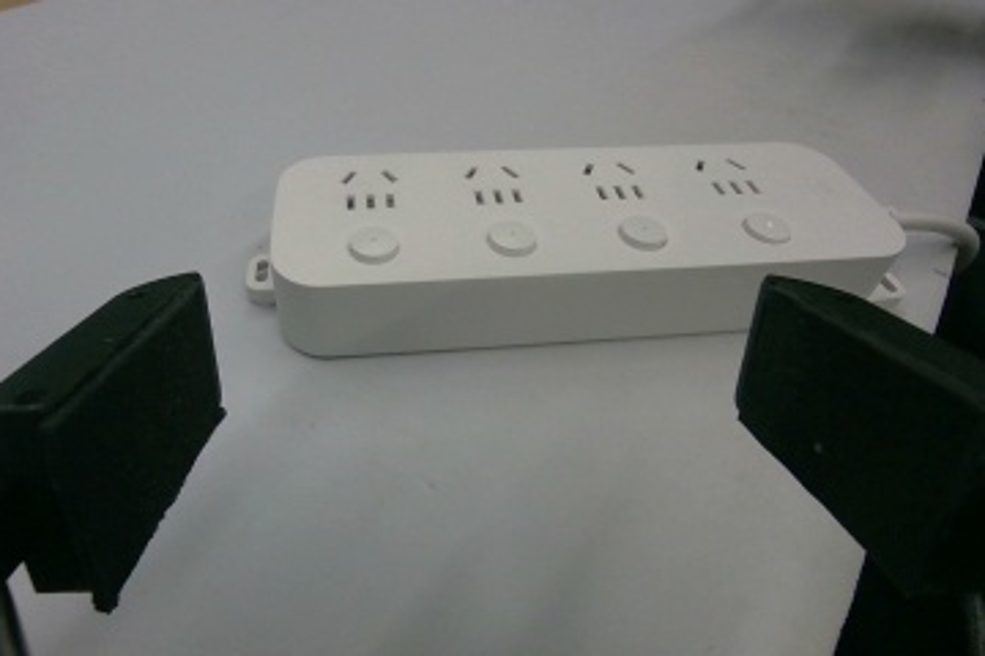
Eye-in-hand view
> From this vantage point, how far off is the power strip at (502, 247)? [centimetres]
17.9 centimetres, roughly.
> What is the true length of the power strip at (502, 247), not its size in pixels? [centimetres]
It's about 21.6 centimetres long.
